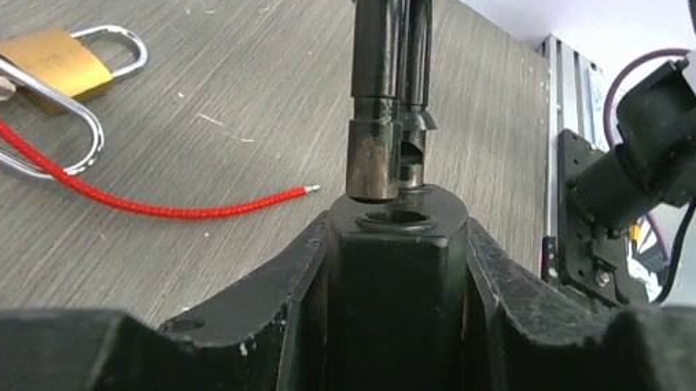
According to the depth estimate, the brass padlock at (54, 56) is 29.6 centimeters from the camera.
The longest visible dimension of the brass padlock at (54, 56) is 7.2 centimeters.
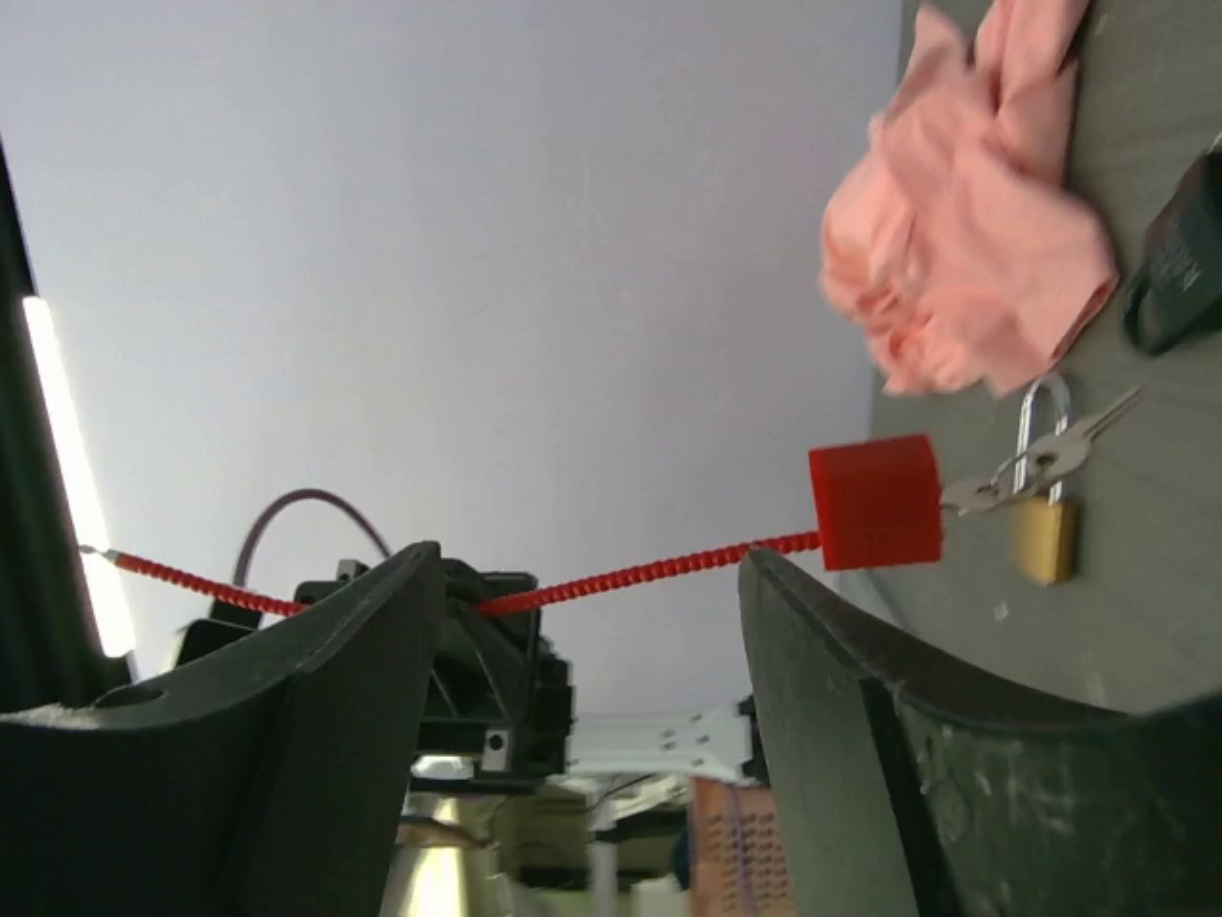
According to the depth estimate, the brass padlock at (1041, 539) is 41.3 centimeters from the camera.
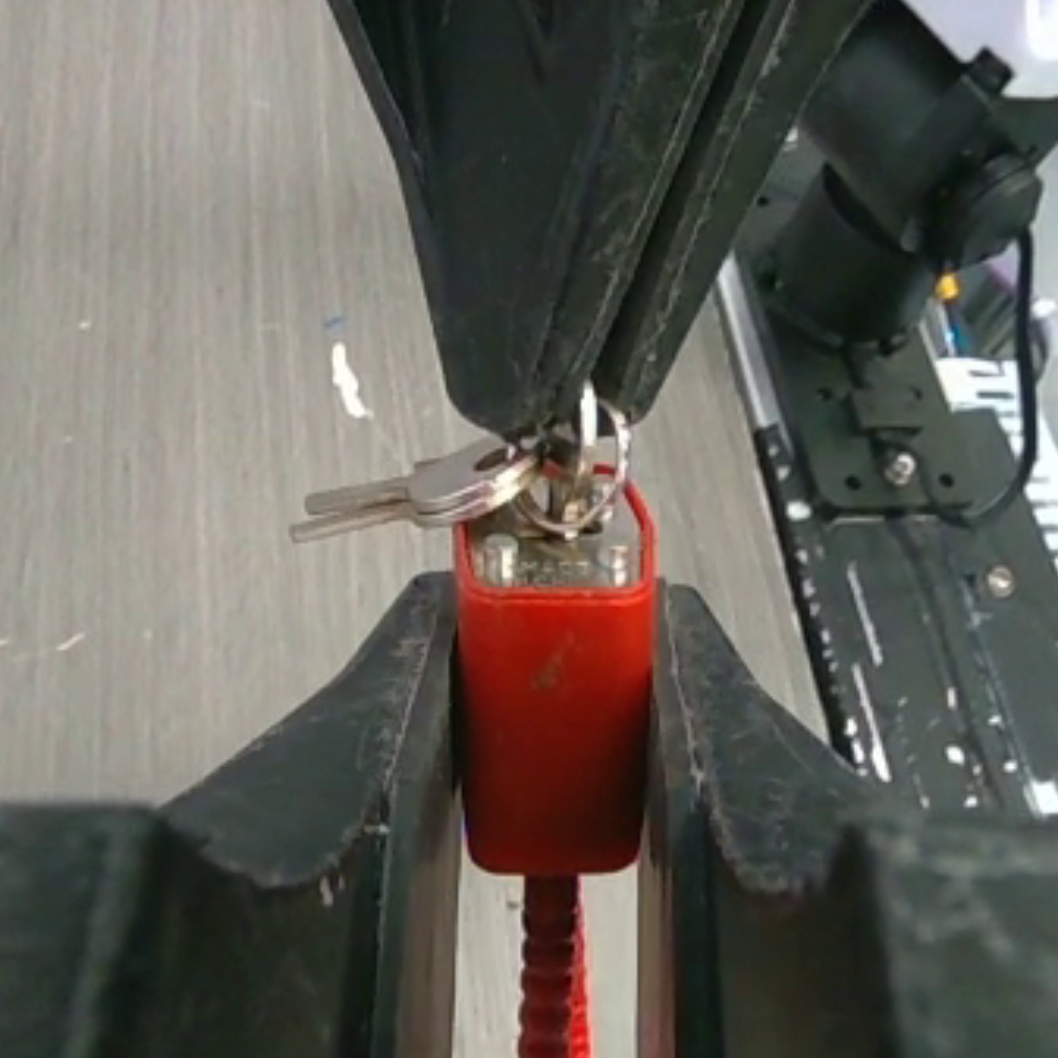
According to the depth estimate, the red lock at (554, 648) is 11.1 centimeters from the camera.
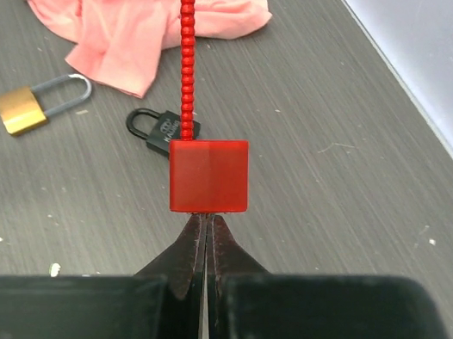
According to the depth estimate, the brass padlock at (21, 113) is 40.3 centimeters from the camera.
